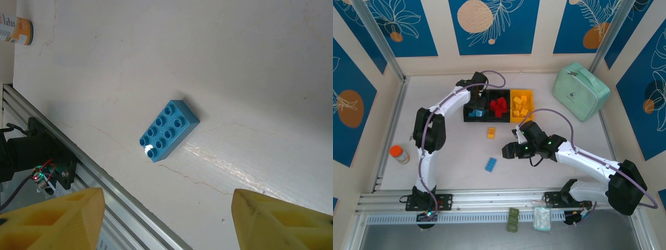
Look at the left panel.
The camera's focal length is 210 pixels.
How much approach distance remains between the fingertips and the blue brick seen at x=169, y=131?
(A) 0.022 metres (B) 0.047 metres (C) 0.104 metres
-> C
